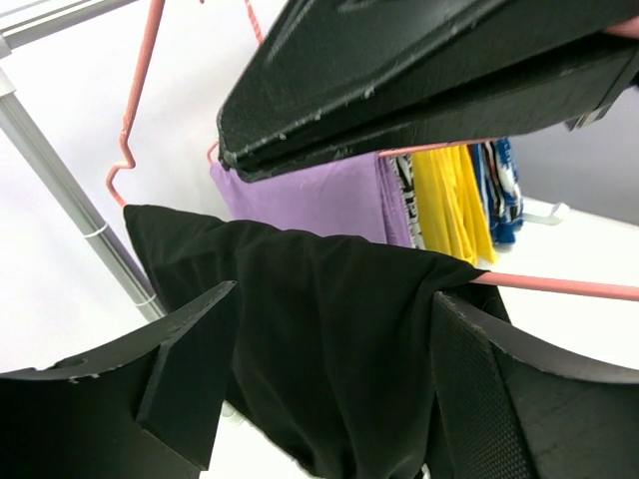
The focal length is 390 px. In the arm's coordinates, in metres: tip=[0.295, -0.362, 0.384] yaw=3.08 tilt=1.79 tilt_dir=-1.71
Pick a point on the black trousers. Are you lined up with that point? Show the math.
Black trousers: at (301, 289)
Where the gripper would land if lowered vertically: (341, 322)
Offset right in the picture: about -0.017 m
Offset up in the picture: about 0.023 m
Picture right, in the arm's axes = (cos(yaw), sin(yaw)) = (cos(3.08), sin(3.08)) = (-0.998, 0.062)
Picture up, in the arm's axes = (-sin(yaw), cos(yaw)) = (-0.062, -0.998)
Move = offset right * picture right + offset up * picture up = -0.017 * (-0.998, 0.062) + 0.023 * (-0.062, -0.998) = (0.016, -0.024) m
Target = tip + move = (0.295, -0.362) + (0.016, -0.024) = (0.311, -0.386) m
Length of the move = sqrt(0.016^2 + (-0.024)^2) = 0.029 m
Lined up (within 0.02 m)? 0.029 >= 0.02, so no
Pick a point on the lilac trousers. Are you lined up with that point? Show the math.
Lilac trousers: at (301, 205)
Where the gripper would land if lowered vertically: (341, 322)
Offset right in the picture: about -0.069 m
Offset up in the picture: about 0.267 m
Picture right, in the arm's axes = (cos(yaw), sin(yaw)) = (cos(3.08), sin(3.08)) = (-0.998, 0.062)
Picture up, in the arm's axes = (-sin(yaw), cos(yaw)) = (-0.062, -0.998)
Move = offset right * picture right + offset up * picture up = -0.069 * (-0.998, 0.062) + 0.267 * (-0.062, -0.998) = (0.052, -0.271) m
Target = tip + move = (0.295, -0.362) + (0.052, -0.271) = (0.347, -0.633) m
Length of the move = sqrt(0.052^2 + (-0.271)^2) = 0.276 m
Lined up (within 0.02 m)? 0.276 >= 0.02, so no
